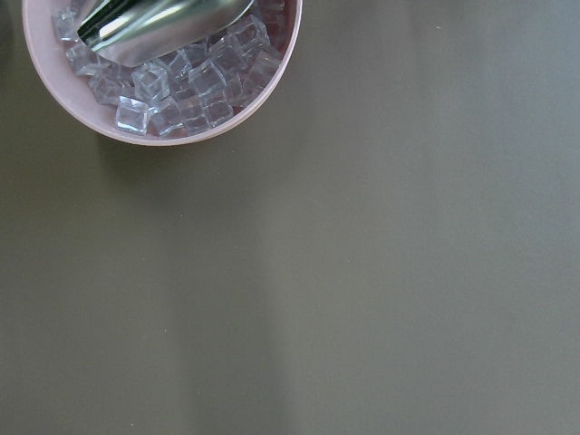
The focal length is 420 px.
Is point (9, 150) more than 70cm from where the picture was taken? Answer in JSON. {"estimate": false}
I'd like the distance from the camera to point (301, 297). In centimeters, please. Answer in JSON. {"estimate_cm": 38.2}
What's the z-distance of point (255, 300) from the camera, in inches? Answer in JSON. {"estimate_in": 15.2}
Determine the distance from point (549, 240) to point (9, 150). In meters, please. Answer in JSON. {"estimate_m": 0.502}
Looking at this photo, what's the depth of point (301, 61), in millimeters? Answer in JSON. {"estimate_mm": 378}
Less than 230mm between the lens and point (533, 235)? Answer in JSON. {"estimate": false}
